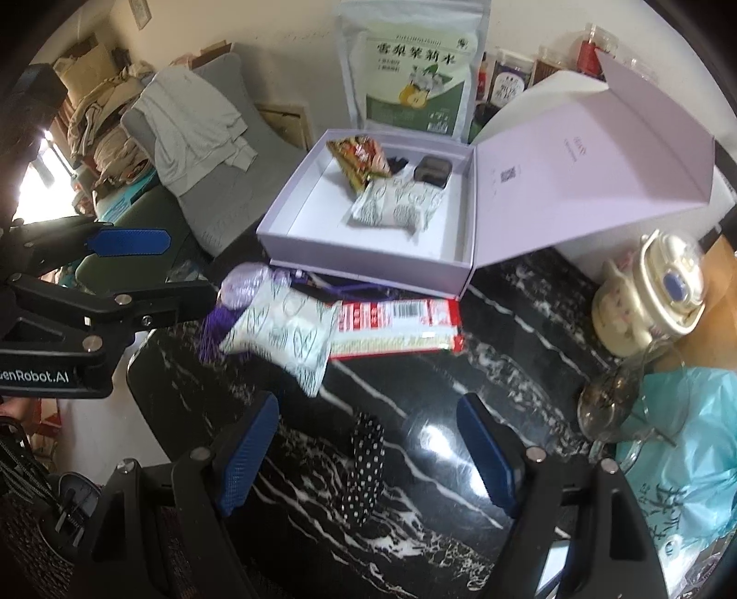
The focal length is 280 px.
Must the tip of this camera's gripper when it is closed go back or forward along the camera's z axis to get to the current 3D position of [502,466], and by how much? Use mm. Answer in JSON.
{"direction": "back", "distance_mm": 60}

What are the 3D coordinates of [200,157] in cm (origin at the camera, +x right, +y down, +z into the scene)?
(-50.7, -48.8, 64.7)

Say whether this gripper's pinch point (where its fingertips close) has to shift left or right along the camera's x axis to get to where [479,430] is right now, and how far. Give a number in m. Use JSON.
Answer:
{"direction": "right", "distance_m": 0.039}

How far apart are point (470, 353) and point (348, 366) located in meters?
0.120

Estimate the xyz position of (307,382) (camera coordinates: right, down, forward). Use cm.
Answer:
(-5.5, 5.8, 24.9)

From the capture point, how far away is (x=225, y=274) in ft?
1.079

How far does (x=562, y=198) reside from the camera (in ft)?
0.588

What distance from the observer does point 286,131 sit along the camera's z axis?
2.780 feet

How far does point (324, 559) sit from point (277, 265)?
0.324 metres

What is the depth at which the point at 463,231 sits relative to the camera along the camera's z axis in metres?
0.325

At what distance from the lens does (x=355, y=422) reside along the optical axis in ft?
0.810

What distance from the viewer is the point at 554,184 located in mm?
190

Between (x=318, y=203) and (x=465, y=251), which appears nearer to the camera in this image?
(x=465, y=251)

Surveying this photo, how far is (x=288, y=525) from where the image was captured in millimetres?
205

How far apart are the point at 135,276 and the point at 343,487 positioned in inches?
40.93

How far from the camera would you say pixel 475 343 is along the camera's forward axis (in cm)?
26.9

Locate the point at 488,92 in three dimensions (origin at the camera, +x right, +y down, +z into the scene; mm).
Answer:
(212, -397, 345)

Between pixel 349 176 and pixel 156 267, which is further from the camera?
pixel 156 267

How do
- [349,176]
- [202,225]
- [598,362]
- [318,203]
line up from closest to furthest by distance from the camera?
[598,362] < [349,176] < [318,203] < [202,225]

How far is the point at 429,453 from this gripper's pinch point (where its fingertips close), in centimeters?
14.2

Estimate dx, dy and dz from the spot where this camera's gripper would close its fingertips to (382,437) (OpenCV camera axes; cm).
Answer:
(1.2, 6.8, 10.5)

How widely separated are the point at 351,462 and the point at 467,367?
14.2cm

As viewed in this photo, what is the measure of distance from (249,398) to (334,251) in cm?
17.1

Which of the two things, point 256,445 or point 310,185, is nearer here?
point 256,445

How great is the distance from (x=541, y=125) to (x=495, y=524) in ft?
1.415

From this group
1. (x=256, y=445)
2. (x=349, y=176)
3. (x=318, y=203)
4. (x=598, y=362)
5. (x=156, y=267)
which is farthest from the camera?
(x=156, y=267)

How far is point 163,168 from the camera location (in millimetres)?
569
